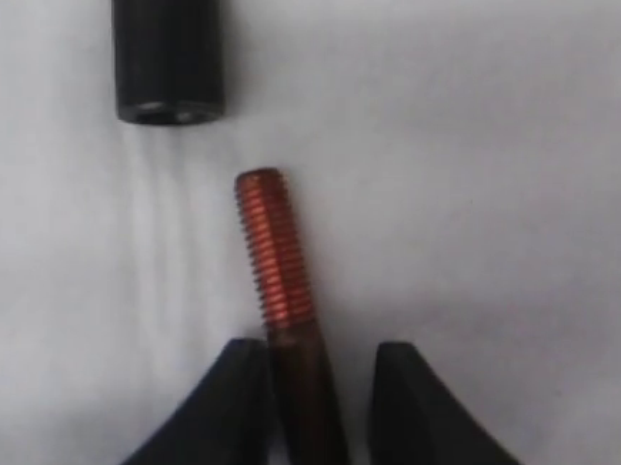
I'm checking: the point at [287, 431] further than 300 millimeters from the camera? Reply YES or NO.
=> NO.
How far does the camera sit from the loose sleeve at [166, 9]? Roughly is fine.
=> 110 millimeters.
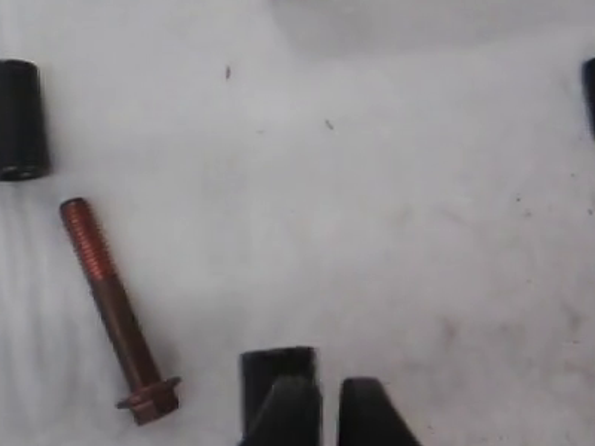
I'm checking: the lone sleeve at [12, 118] further than 100 millimeters from the camera? Reply YES or NO.
=> YES.
How far does the camera sit from the point at [258, 201]? Roughly is fine.
=> 259 millimeters.
